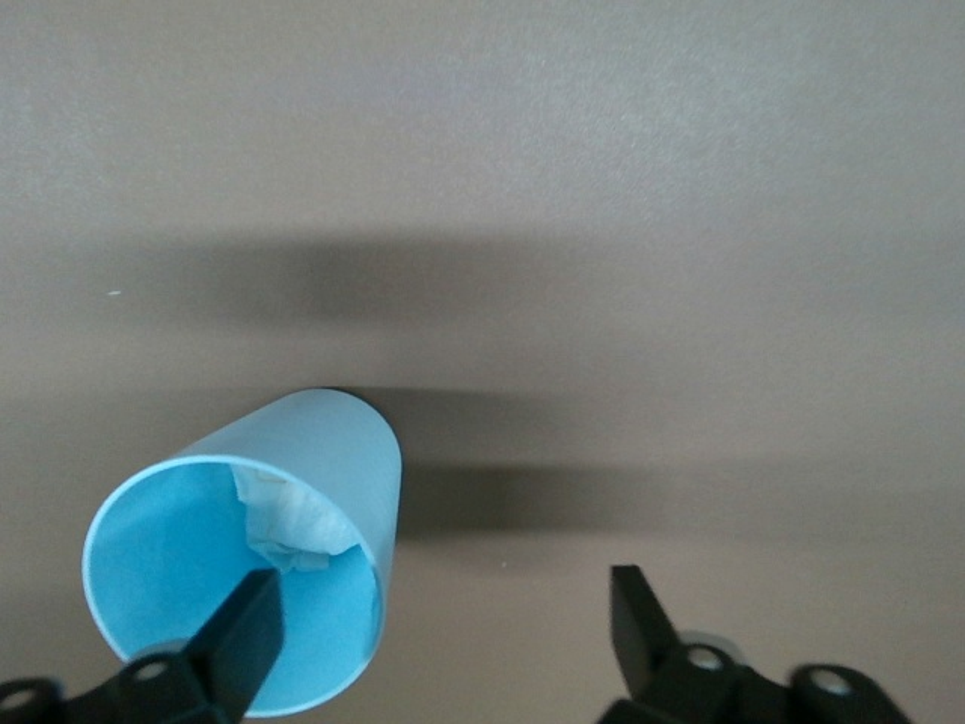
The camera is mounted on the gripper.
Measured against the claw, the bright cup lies left.
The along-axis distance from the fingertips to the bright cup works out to 0.6 in.
